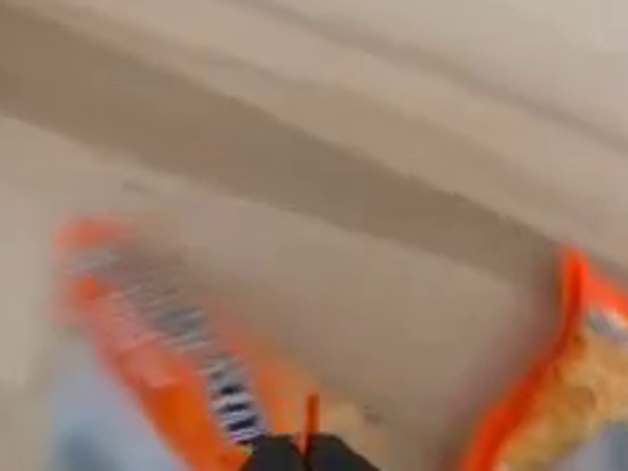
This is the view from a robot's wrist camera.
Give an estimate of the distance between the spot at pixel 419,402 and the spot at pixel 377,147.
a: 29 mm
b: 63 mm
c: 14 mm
b
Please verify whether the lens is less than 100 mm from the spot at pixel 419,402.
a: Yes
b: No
b
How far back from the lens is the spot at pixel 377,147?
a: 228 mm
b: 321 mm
a
